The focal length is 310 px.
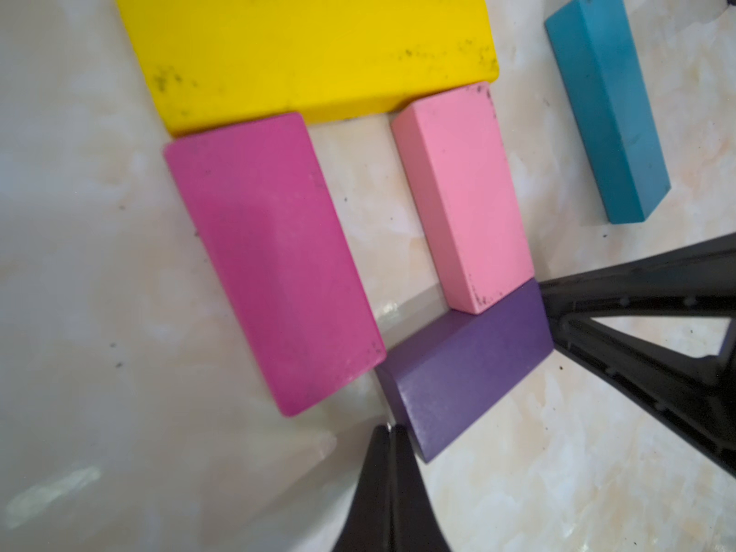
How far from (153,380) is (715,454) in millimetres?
149

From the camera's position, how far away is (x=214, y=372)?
78 millimetres

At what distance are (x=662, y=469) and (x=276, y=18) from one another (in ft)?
0.886

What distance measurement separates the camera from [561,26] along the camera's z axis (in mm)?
111

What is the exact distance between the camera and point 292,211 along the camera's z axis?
69 mm

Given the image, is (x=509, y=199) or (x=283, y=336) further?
(x=509, y=199)

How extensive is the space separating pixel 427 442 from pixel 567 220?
10.4 cm

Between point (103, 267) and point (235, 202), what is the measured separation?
0.031 m

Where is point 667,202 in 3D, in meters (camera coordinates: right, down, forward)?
(0.166, -0.038, 0.158)

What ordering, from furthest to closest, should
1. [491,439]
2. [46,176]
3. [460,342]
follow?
[491,439] → [460,342] → [46,176]

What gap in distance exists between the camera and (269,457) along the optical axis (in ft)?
0.277

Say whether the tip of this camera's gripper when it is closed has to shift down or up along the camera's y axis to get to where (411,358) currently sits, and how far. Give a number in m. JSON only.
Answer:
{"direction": "up", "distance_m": 0.027}

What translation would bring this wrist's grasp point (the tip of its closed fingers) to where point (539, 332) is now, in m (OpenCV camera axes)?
(0.050, -0.031, 0.004)

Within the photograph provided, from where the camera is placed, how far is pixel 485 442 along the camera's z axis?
11.4 cm

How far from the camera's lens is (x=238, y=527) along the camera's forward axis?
0.270 feet

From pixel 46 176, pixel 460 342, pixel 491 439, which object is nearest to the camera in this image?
pixel 46 176

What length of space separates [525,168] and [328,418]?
108mm

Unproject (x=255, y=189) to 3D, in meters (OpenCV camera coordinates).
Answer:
(-0.023, -0.017, 0.066)

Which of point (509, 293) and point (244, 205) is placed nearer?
point (244, 205)

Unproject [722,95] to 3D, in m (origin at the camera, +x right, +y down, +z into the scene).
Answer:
(0.229, -0.109, 0.179)

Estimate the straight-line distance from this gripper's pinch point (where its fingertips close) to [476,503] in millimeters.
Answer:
49

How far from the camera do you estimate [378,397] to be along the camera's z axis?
9.6cm

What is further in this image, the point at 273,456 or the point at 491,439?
the point at 491,439

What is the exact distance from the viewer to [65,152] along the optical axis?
6.6 cm

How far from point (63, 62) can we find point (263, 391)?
3.03 inches

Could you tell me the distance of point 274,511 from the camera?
0.086 m

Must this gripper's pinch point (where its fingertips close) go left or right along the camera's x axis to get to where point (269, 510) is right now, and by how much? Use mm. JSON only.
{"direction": "left", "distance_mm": 33}
